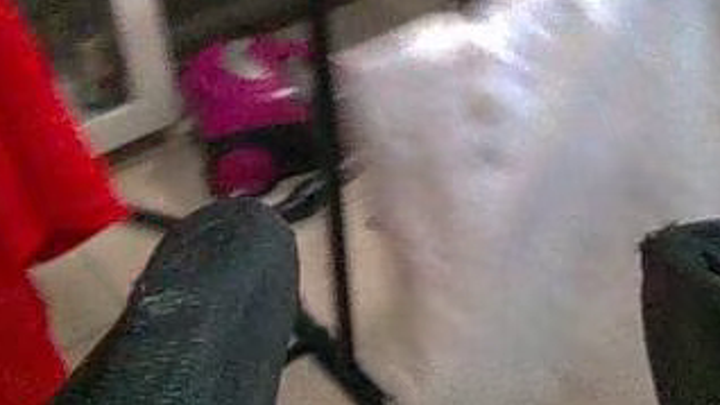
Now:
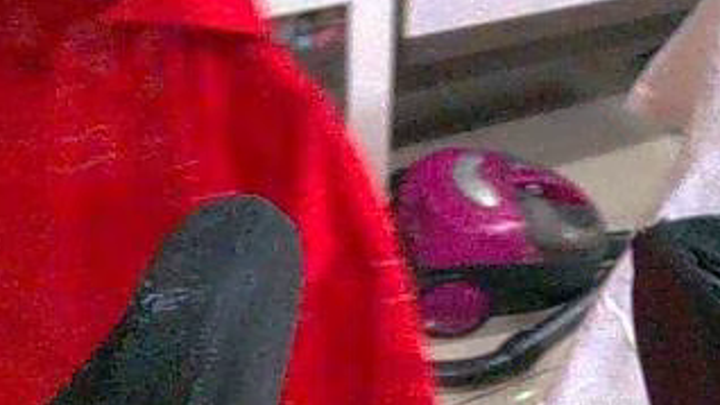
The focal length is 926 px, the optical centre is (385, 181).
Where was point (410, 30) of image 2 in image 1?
out of view
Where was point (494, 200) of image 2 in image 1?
[264, 72]
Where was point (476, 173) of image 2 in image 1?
[245, 53]
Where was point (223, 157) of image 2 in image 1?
out of view
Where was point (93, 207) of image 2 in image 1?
out of view
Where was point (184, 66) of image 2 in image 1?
out of view
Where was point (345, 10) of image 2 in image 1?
out of view
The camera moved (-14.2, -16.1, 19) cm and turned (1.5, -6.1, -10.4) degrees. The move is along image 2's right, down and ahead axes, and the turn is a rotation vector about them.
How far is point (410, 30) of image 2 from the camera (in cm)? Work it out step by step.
In image 1: out of view, so can't triangulate
Depth by eye ≈ 112.0 cm
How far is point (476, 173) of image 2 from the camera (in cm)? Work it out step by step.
In image 1: (245, 53)
Lens distortion: small
With the camera's turn undone = (245, 53) rotated by (-1.5, 6.1, 10.4) degrees = (367, 65)
Disparity in x = 367 − 476 = -109 px
Pixels from centre = 367 − 385 = -18 px
Depth = (focal length × move right − pixels from centre × move ahead) / disparity = (926 × (-14.2) − (-18) × 19) / (-109) = (-13149.2 − (-342)) / (-109) = -12807.2 / (-109) = 117.5 cm
